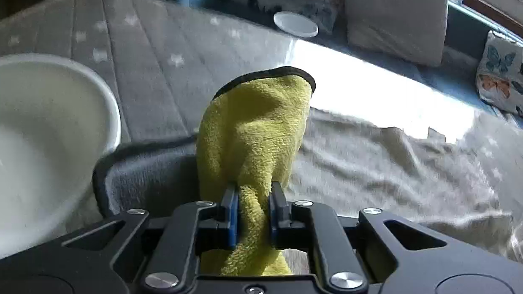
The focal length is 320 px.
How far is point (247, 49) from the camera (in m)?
0.444
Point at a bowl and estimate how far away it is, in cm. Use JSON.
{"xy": [1, 152], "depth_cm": 20.3}
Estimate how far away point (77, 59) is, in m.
0.342
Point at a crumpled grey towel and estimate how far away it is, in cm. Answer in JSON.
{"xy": [381, 160], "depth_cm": 30.8}
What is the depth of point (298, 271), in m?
0.189
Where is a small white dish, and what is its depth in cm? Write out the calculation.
Location: (296, 24)
Edges: (273, 19), (318, 31)
Apparent size = √((318 - 273)² + (31 - 19)²) = 47 px
True size ≈ 20.0 cm
Depth = focal length · true size / apparent size = 320 · 20.0 / 47 = 136.2 cm
